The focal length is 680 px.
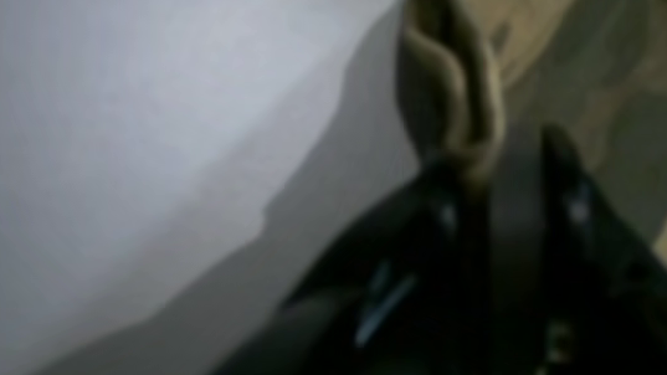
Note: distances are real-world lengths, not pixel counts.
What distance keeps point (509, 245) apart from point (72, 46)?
7.8 centimetres

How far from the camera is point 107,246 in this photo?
0.390ft

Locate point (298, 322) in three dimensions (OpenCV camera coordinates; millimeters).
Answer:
(-3, 15, 77)

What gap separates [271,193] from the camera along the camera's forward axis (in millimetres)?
123

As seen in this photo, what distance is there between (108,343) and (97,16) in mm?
53

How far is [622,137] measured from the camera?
0.14 meters

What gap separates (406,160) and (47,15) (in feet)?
0.20

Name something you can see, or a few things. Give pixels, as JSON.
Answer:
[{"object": "cloth", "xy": [458, 113]}]

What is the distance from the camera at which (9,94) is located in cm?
12.1

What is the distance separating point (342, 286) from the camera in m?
0.08

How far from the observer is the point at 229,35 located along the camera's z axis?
0.12 metres

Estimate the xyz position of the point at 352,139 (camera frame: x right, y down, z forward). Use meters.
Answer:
(0.004, -0.009, 0.126)

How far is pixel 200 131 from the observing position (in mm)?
123

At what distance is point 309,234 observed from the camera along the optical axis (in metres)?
0.12
